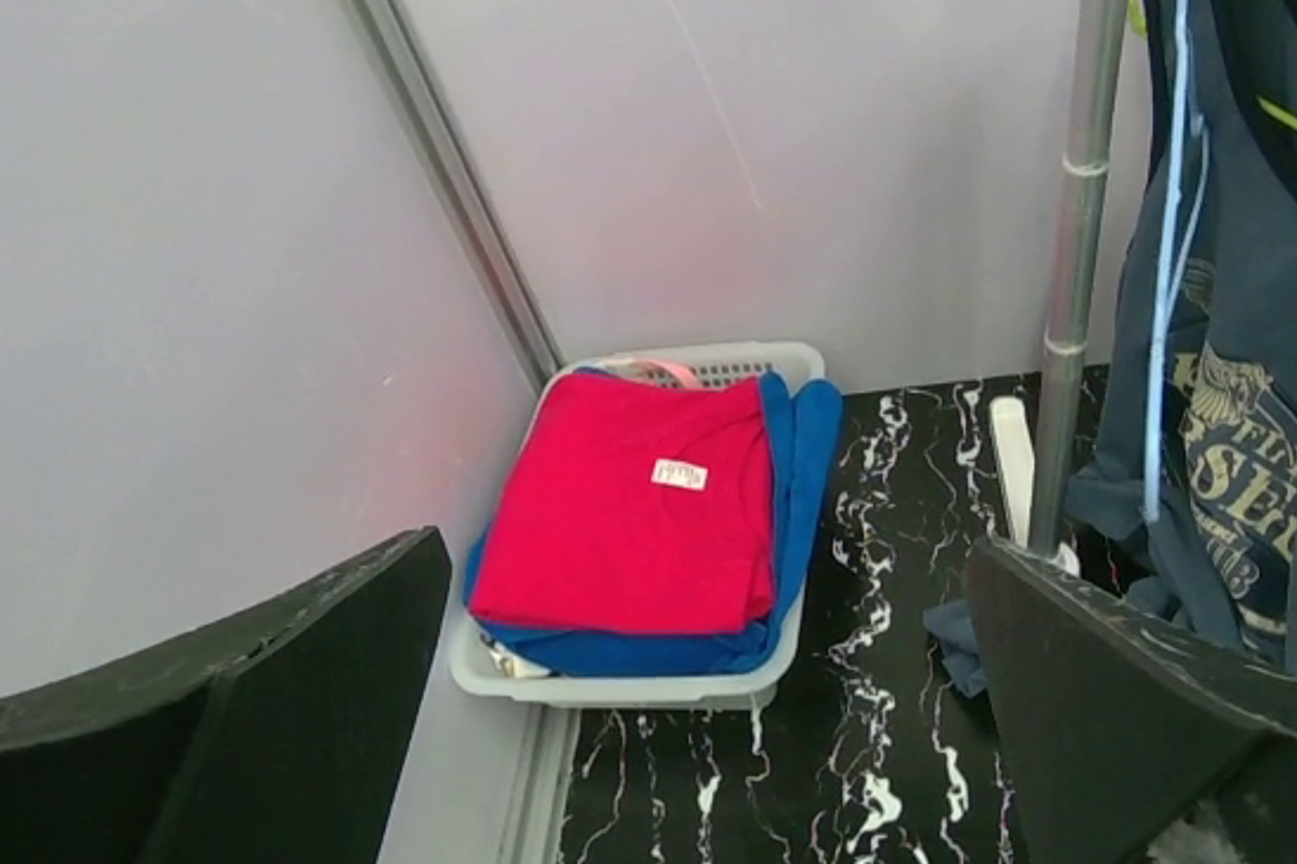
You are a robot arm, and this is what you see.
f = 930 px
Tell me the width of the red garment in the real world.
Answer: 21.2 cm
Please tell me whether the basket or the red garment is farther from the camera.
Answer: the basket
